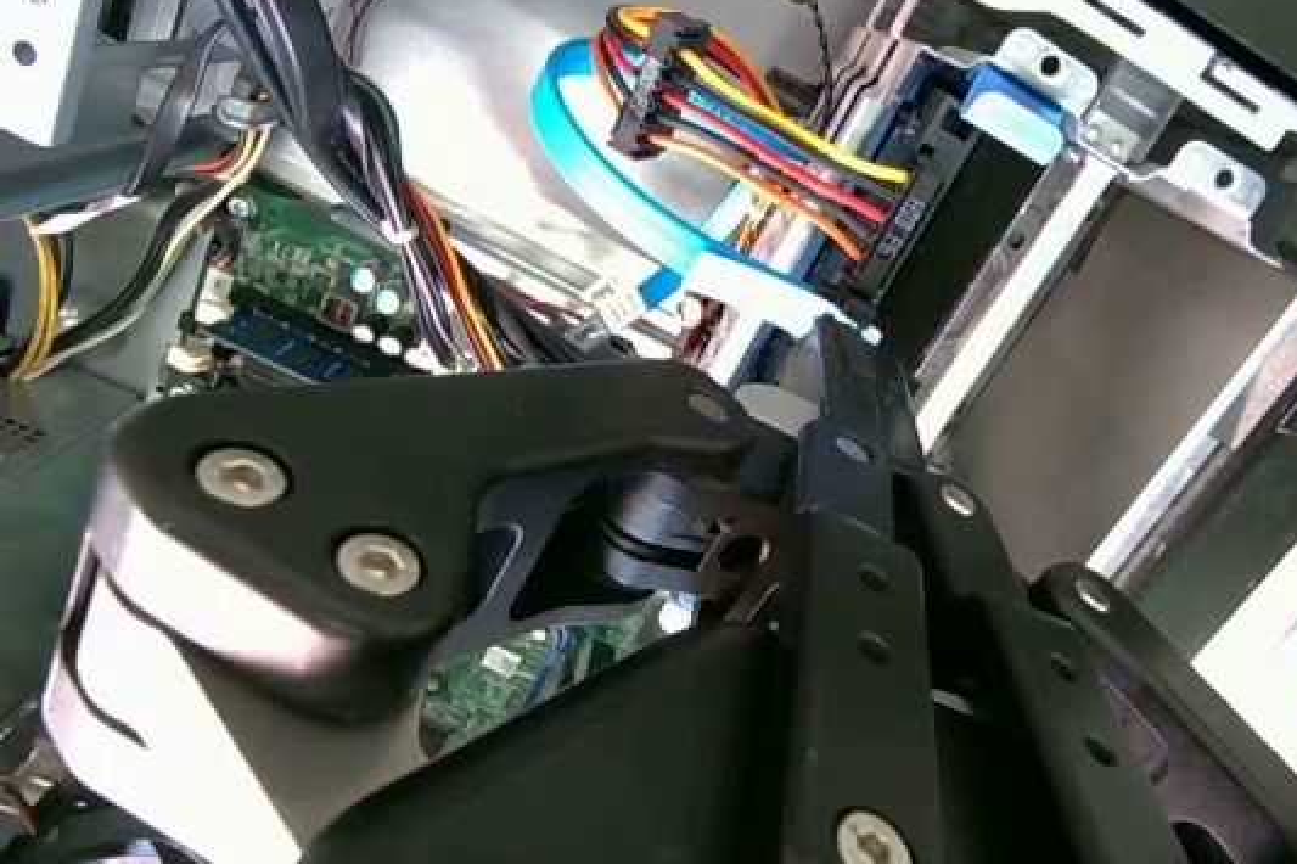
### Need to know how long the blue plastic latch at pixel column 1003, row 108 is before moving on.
1.8 cm.

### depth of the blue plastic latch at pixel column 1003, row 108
15.3 cm.

